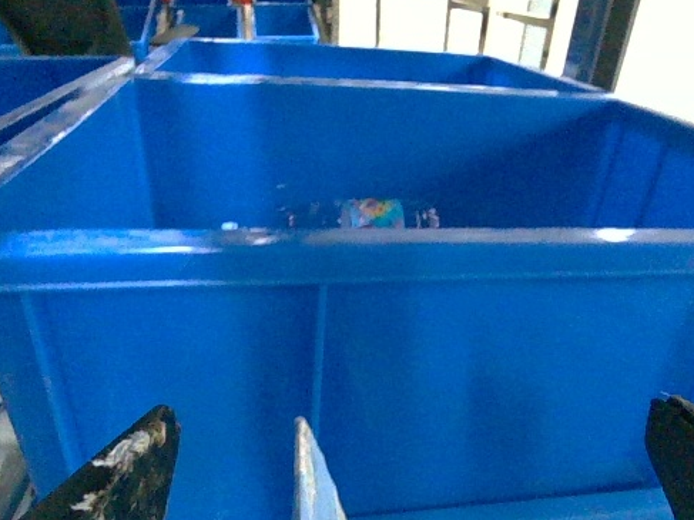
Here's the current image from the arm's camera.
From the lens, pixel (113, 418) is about 0.226 metres away.
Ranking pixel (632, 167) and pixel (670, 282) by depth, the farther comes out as pixel (632, 167).
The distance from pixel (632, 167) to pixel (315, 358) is 0.437 metres.
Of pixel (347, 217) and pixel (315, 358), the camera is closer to pixel (315, 358).
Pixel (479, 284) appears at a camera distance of 0.220 metres.
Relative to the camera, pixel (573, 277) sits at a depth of 0.227 metres.
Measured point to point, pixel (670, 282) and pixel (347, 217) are 0.305 metres apart.
